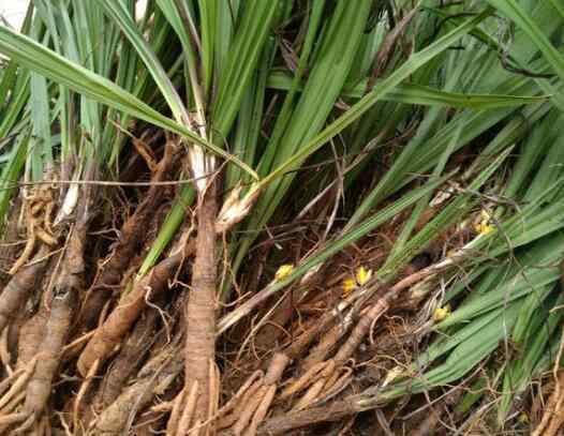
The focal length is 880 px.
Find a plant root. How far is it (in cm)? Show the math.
Pixel: (202, 311)
Endpoints: (199, 431), (212, 182)
Apparent span = sqrt((212 - 199)^2 + (431 - 182)^2) = 249 px
Actual span: about 11.5 cm
Depth = focal length * actual span / apparent span = 880 * 11.5 / 249 = 40.6 cm
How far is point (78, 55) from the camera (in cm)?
45.1
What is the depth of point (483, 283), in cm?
44.8
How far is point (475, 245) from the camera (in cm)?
43.8
